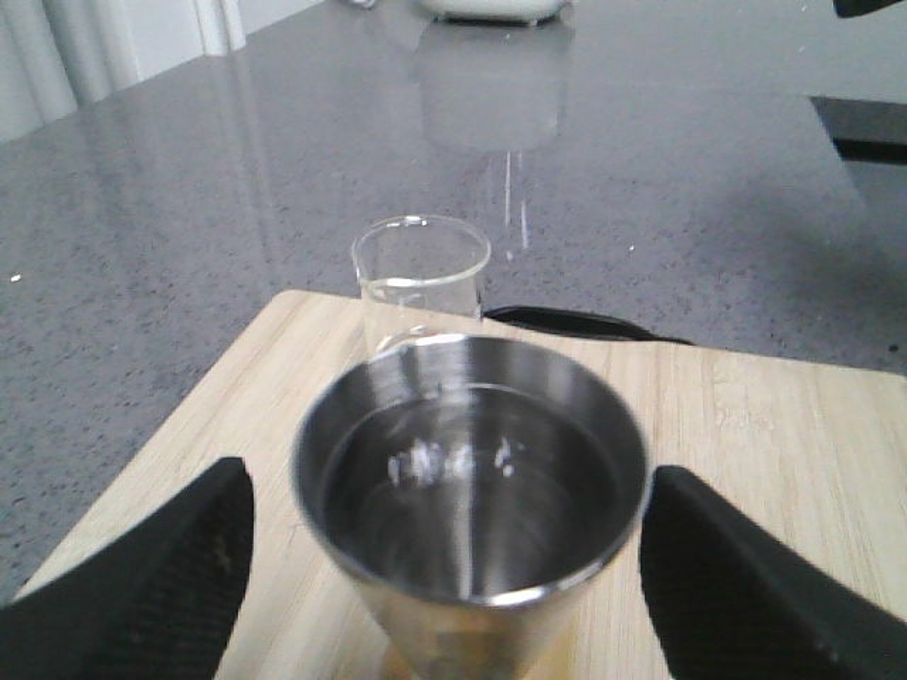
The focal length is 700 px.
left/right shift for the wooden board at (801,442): Right by 12.7 centimetres.
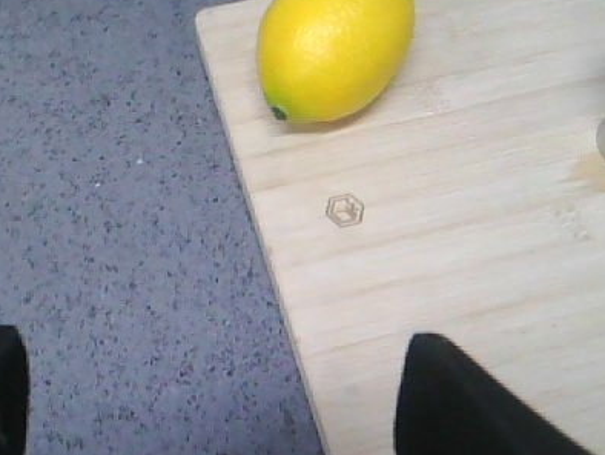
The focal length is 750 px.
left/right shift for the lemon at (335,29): Right by 5.3 centimetres.
